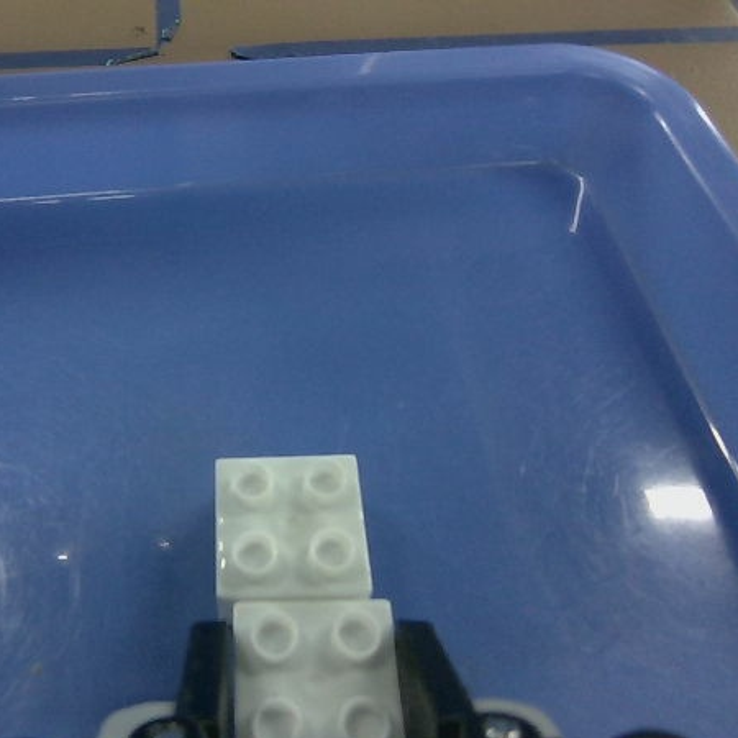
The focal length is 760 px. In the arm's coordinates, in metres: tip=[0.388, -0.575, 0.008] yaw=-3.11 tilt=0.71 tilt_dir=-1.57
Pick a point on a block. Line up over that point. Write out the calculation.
Block: at (315, 676)
Where the gripper would land: (313, 673)
Error right in the picture ≈ -0.001 m
Error up in the picture ≈ -0.006 m
Picture right, in the arm's axes = (cos(yaw), sin(yaw)) = (cos(-3.11), sin(-3.11)) = (-1.000, -0.032)
Picture up, in the arm's axes = (-sin(yaw), cos(yaw)) = (0.032, -1.000)
Move = error right · picture right + error up · picture up = -0.001 · (-1.000, -0.032) + (-0.006) · (0.032, -1.000) = (0.001, 0.006) m
Goal = tip + move = (0.388, -0.575) + (0.001, 0.006) = (0.389, -0.569) m
Distance to move = √(0.001² + 0.006²) = 0.006 m
Lined up before the move (within 0.02 m)? 0.006 < 0.02, so yes
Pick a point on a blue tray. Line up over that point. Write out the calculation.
Blue tray: at (479, 271)
Where the gripper would land: (313, 673)
Error right in the picture ≈ 0.056 m
Error up in the picture ≈ 0.116 m
Picture right, in the arm's axes = (cos(yaw), sin(yaw)) = (cos(-3.11), sin(-3.11)) = (-1.000, -0.032)
Picture up, in the arm's axes = (-sin(yaw), cos(yaw)) = (0.032, -1.000)
Move = error right · picture right + error up · picture up = 0.056 · (-1.000, -0.032) + 0.116 · (0.032, -1.000) = (-0.052, -0.118) m
Goal = tip + move = (0.388, -0.575) + (-0.052, -0.118) = (0.336, -0.693) m
Distance to move = √((-0.052)² + (-0.118)²) = 0.129 m
Lined up before the move (within 0.02 m)? 0.129 ≥ 0.02, so no
